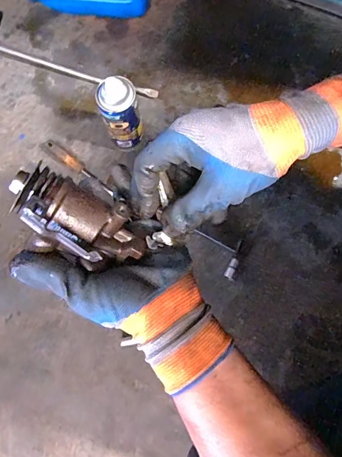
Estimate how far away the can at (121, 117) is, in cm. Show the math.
Opposite edges: (114, 76), (123, 150)
True size ≈ 12.9 cm
Size in the image = √((123 - 114)² + (150 - 76)²) = 75 px
Focal length ≈ 370 px
Depth = focal length × true size / size in the image = 370 × 12.9 / 75 = 63.6 cm
